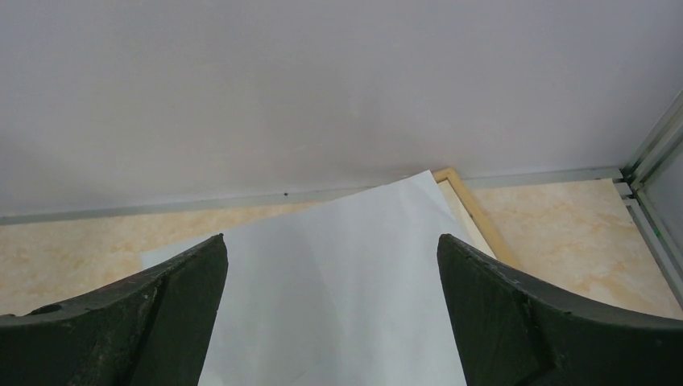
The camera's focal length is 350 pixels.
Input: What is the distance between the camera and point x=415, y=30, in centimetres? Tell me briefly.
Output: Depth: 36.8 centimeters.
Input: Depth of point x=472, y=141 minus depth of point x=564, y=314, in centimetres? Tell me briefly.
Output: Around 42.7 centimeters, I think.
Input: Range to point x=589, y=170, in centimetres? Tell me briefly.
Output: I'd estimate 52.5 centimeters.
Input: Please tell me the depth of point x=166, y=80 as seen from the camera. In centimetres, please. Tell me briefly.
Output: The camera is 42.7 centimeters from point x=166, y=80.
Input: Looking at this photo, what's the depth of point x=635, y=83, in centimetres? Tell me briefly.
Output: Roughly 41.3 centimeters from the viewpoint.
